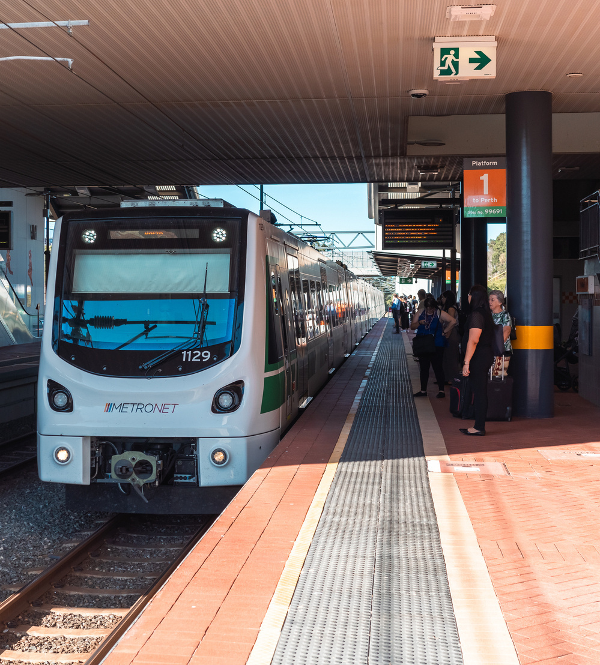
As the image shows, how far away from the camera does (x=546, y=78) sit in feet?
32.4

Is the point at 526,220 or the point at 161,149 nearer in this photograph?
the point at 526,220

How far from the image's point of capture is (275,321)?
24.2 feet

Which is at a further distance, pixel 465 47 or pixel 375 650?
pixel 465 47

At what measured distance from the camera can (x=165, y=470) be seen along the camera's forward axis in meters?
6.44

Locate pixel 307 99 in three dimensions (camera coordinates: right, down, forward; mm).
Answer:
(124, -3704, 11289)

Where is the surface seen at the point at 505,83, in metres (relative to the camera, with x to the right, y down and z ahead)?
(2.94, -3.57, 10.19)

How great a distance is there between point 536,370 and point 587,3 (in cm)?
457

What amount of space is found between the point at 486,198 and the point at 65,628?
897 cm

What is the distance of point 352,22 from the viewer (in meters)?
8.08

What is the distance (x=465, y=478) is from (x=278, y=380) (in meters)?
2.12

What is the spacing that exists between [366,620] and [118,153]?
13.5m

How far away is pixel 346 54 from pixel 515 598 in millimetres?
7361

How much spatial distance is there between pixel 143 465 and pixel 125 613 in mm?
1453

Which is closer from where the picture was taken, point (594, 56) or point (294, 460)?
point (294, 460)

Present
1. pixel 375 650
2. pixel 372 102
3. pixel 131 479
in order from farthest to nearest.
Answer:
pixel 372 102
pixel 131 479
pixel 375 650

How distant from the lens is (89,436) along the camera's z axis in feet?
21.1

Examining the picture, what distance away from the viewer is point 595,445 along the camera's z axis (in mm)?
7902

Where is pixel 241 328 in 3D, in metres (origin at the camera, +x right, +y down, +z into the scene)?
(-0.55, -0.04, 6.68)

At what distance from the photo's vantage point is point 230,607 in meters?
3.78

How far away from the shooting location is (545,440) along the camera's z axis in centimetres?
816

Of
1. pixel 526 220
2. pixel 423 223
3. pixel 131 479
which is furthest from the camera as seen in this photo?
pixel 423 223

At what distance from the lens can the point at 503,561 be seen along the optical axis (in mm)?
4422
